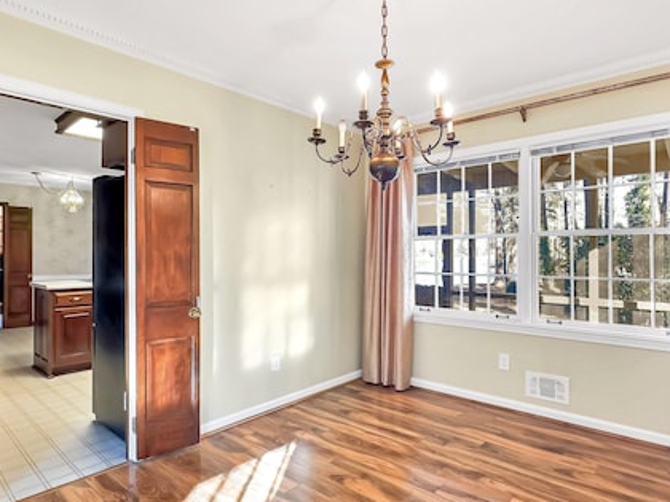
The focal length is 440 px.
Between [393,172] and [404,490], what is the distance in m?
1.79

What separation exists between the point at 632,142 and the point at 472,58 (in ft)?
4.46

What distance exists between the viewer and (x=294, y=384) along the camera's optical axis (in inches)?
158

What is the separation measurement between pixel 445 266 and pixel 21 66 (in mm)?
3551

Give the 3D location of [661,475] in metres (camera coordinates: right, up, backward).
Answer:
(1.98, -1.37, -2.70)

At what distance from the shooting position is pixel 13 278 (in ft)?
25.8

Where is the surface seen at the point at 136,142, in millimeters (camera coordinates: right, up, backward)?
(-1276, 693, -2854)

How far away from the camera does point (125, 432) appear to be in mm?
3059

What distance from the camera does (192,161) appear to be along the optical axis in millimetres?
3089

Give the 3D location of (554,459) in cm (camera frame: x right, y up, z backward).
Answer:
(143, -136, -289)

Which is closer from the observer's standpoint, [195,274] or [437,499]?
[437,499]

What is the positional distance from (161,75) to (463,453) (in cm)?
328

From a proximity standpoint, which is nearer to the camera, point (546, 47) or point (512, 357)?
point (546, 47)

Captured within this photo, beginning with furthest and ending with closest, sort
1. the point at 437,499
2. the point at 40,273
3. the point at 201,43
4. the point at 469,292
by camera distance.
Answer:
the point at 40,273 → the point at 469,292 → the point at 201,43 → the point at 437,499

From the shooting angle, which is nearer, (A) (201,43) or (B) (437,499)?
(B) (437,499)

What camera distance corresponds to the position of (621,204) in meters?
3.37

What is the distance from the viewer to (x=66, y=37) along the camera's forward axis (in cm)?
258

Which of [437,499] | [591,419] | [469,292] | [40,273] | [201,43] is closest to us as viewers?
[437,499]

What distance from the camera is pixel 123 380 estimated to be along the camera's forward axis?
3107 mm

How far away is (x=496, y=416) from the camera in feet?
11.9

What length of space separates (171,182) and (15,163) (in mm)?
4839

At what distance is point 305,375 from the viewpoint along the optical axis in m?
4.12

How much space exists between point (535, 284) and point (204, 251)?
8.80 ft
